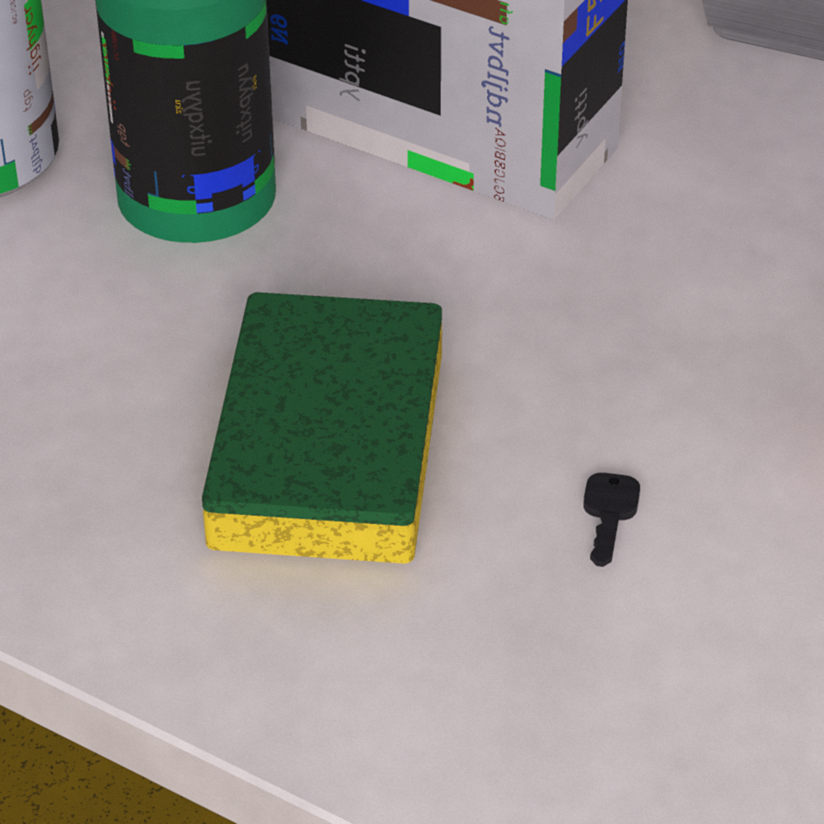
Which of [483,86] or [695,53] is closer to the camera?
[483,86]

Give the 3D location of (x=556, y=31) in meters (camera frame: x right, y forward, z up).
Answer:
(0.056, 0.930, 0.147)

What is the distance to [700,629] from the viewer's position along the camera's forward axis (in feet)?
2.716

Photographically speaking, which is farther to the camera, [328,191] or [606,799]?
[328,191]

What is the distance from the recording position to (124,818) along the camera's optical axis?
1.885m

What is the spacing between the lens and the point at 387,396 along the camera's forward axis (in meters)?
0.876

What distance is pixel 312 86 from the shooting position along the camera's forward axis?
3.342 feet

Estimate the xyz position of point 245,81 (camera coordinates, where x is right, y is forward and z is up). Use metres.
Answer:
(-0.065, 0.942, 0.129)

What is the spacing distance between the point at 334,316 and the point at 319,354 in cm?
2.2

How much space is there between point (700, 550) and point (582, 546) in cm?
4.2

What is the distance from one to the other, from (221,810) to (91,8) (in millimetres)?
448

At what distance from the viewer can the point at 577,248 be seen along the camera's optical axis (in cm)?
97.9

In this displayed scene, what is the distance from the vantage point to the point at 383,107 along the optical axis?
3.293 ft

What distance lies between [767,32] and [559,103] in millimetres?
161

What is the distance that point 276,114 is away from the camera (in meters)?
1.041

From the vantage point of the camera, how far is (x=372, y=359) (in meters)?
0.891

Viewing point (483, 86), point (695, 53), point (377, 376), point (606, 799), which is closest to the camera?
point (606, 799)

